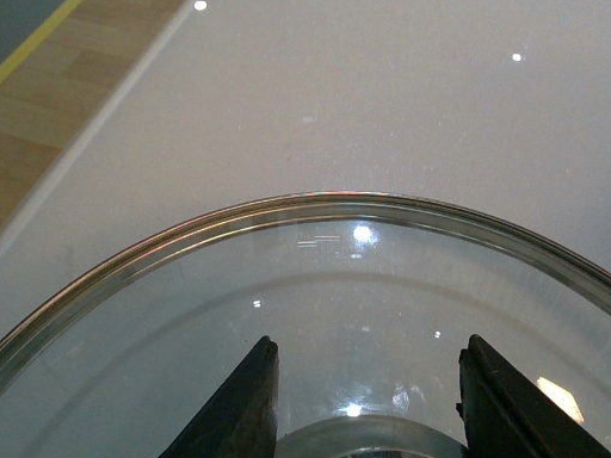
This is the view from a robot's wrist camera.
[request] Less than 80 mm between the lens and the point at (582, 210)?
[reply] No
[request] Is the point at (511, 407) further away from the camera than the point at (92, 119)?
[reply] No
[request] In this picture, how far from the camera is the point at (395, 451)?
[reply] Roughly 81 mm
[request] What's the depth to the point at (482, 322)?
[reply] Roughly 164 mm
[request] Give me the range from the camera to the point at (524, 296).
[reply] Roughly 163 mm
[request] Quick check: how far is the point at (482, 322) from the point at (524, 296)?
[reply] Roughly 17 mm
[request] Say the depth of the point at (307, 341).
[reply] Roughly 173 mm
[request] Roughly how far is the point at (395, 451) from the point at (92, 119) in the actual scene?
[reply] Roughly 222 mm
